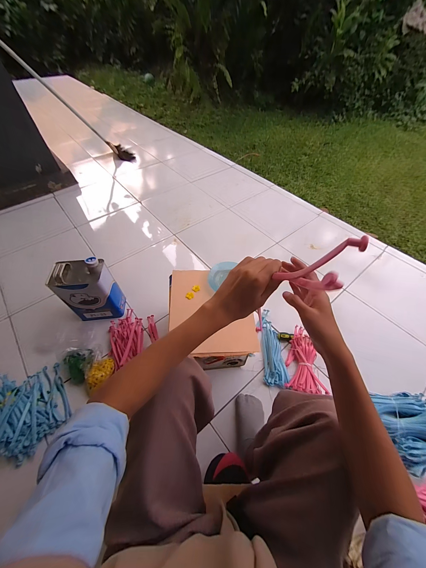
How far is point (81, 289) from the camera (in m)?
0.73
